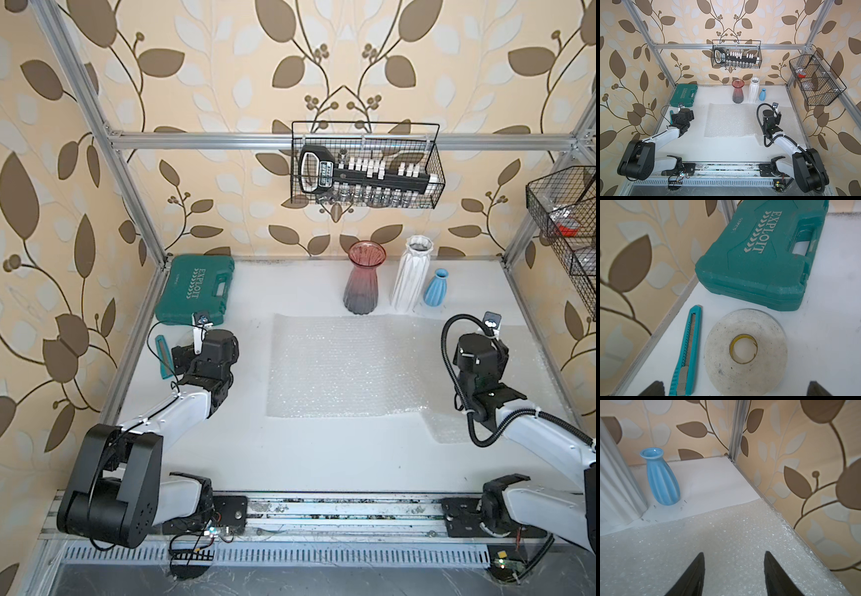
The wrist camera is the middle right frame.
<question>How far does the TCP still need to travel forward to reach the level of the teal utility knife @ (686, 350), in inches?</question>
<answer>4.4 in or so.</answer>
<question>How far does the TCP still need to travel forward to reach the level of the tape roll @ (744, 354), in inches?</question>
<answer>3.7 in or so.</answer>
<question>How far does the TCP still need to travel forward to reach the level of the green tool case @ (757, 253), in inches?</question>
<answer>7.5 in or so.</answer>
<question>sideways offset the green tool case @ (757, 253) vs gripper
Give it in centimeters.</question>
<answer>3.7 cm right, approximately.</answer>
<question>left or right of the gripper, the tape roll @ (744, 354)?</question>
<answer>Going by the photo, right.</answer>
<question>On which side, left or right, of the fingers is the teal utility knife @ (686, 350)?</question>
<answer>Left, no doubt.</answer>
